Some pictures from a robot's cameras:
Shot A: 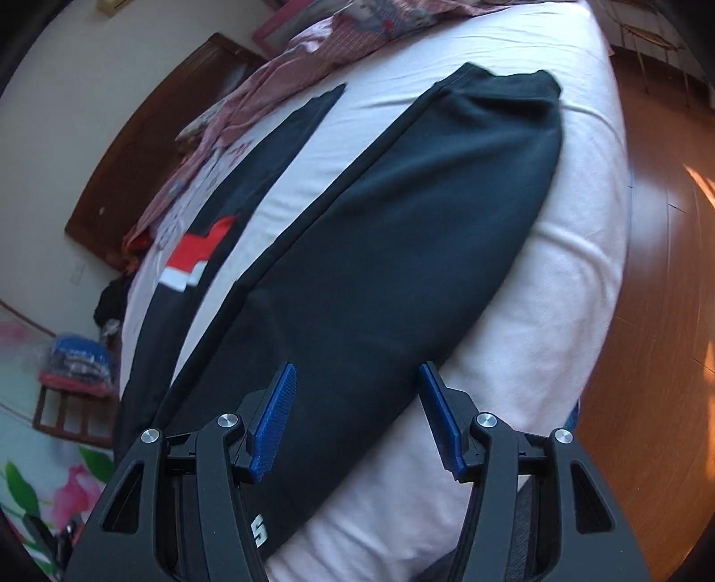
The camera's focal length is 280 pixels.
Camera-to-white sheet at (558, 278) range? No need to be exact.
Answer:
12cm.
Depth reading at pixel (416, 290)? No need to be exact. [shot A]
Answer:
15cm.
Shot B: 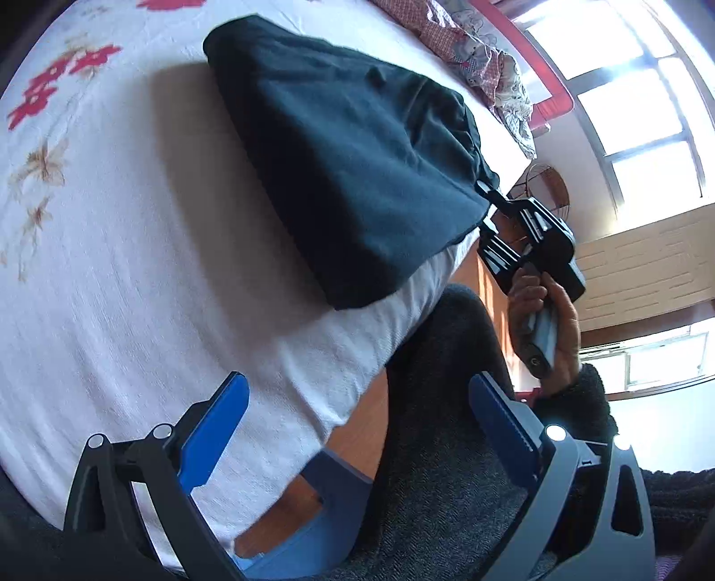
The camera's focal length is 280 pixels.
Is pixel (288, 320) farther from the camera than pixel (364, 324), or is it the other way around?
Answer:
Pixel (364, 324).
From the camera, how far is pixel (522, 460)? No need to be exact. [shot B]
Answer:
6cm.
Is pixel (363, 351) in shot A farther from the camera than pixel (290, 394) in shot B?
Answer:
Yes.
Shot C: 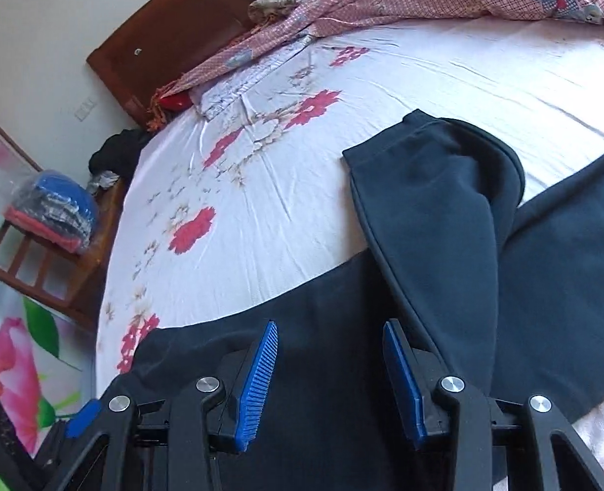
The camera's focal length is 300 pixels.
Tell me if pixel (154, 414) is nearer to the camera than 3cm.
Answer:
No.
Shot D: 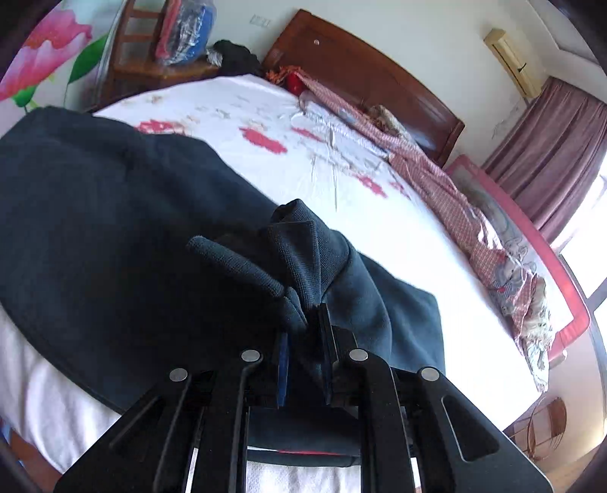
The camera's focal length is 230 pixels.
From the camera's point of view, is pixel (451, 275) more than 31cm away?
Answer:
Yes.
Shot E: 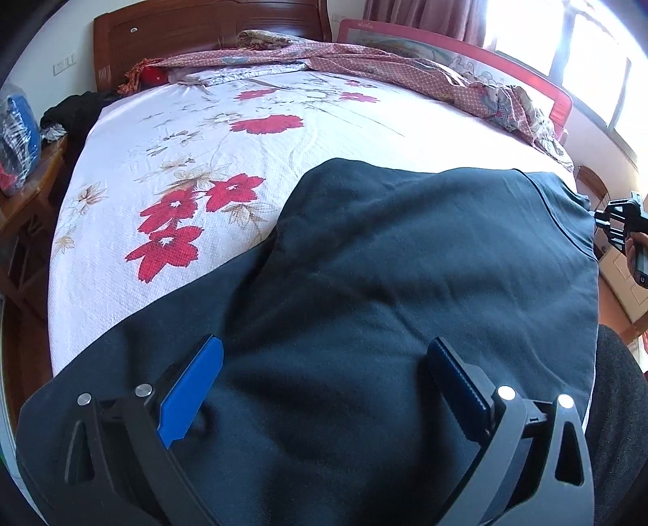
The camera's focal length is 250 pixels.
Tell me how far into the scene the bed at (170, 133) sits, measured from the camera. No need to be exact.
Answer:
28cm.
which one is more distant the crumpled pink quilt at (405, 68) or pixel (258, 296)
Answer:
The crumpled pink quilt at (405, 68).
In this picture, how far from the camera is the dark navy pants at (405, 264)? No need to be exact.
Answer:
13cm.
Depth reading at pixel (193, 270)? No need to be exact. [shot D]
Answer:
15cm.
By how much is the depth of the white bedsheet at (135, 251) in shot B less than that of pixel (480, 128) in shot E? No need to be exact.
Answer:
42cm.
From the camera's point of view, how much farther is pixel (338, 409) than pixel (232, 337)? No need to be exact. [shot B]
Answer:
3cm.
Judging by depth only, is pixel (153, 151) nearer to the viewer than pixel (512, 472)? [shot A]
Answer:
No.
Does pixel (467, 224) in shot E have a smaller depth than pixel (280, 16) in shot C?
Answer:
Yes.
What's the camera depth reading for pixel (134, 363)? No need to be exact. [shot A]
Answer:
34cm.
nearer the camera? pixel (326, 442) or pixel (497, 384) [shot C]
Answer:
Pixel (497, 384).
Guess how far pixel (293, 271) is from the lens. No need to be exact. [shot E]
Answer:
12cm.
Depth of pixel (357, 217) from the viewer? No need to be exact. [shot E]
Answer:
14cm.
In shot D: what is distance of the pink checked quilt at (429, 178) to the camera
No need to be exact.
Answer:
91cm.
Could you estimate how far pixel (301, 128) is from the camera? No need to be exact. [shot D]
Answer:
63cm.
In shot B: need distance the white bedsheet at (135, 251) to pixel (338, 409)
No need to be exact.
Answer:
13cm.
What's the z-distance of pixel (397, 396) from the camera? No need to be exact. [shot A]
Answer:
13cm.
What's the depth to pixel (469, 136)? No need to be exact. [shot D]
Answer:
167cm.
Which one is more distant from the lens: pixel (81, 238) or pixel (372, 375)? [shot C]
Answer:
Pixel (81, 238).
